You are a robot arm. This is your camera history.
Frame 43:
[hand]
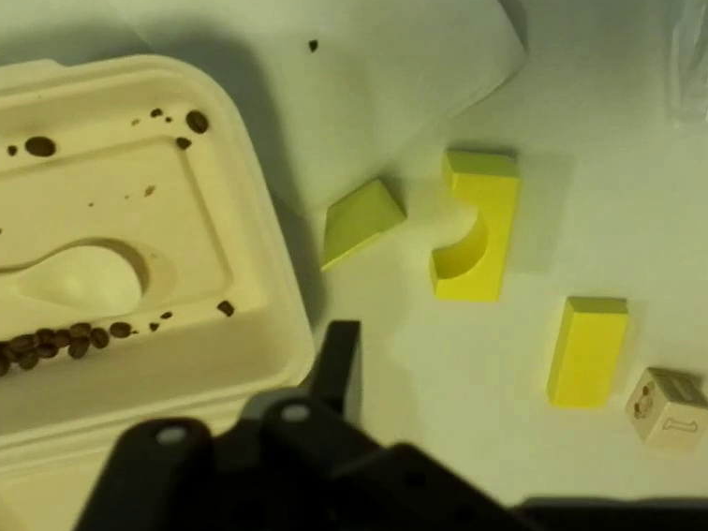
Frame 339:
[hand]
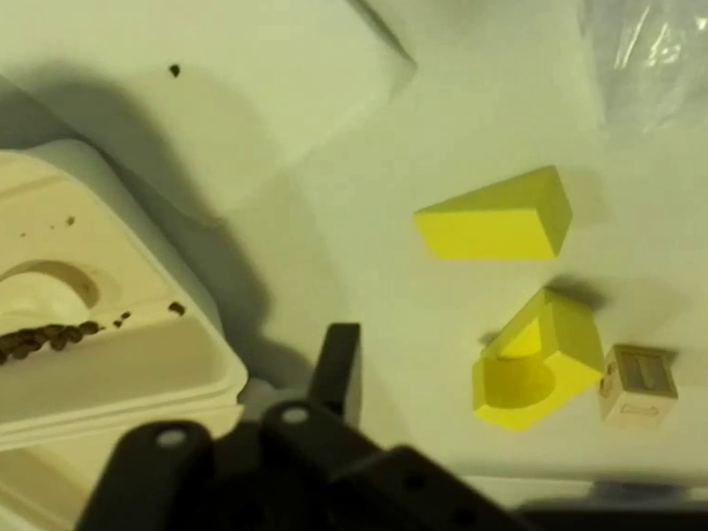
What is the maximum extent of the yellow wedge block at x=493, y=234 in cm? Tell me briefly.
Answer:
I'd guess 6.5 cm.
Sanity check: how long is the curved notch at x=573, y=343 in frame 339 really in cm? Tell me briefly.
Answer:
It's about 7.4 cm long.
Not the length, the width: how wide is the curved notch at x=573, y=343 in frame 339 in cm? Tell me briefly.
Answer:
It measures about 5.0 cm.
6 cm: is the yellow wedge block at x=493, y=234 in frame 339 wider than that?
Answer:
no
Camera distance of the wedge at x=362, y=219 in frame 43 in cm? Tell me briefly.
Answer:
The wedge at x=362, y=219 in frame 43 sits about 28.9 cm away.
